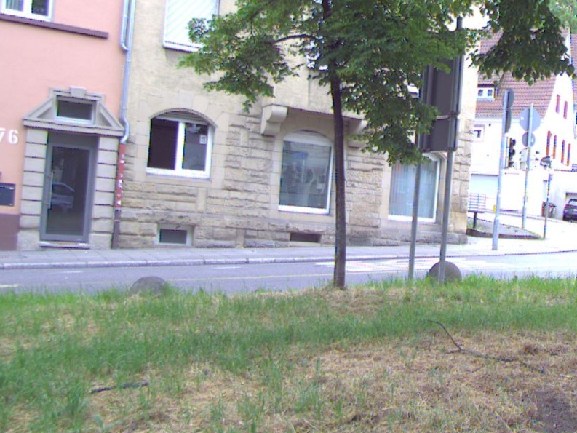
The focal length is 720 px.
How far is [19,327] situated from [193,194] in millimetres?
12326

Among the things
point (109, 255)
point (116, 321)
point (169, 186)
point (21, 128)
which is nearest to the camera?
point (116, 321)

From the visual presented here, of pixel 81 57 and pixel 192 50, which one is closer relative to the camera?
pixel 192 50

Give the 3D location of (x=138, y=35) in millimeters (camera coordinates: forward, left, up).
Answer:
(17605, 3464, 4130)

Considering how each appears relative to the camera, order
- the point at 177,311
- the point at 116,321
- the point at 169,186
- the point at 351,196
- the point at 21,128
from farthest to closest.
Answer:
the point at 351,196
the point at 169,186
the point at 21,128
the point at 177,311
the point at 116,321

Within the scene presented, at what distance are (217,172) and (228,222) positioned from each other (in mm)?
1228

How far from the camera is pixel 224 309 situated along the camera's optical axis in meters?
6.80

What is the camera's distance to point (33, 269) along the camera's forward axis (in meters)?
13.2

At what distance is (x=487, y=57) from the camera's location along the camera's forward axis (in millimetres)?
5829

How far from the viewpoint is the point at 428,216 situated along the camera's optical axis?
2103 centimetres

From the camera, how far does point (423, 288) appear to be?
841cm

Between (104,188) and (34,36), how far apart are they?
3513 millimetres

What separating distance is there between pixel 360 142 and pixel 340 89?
26.7 inches

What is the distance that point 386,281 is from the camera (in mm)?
9115

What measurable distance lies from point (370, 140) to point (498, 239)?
13.3 metres

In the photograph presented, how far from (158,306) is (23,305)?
3.83 ft

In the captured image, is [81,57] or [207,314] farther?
[81,57]

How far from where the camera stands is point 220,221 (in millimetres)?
18421

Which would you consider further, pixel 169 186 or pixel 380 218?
pixel 380 218

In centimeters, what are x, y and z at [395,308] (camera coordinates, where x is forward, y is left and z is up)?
(665, -101, -83)

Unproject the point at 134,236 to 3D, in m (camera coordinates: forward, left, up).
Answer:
(17.68, 3.58, -0.44)

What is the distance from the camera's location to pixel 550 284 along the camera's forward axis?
28.6ft

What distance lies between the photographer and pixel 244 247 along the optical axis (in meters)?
17.3
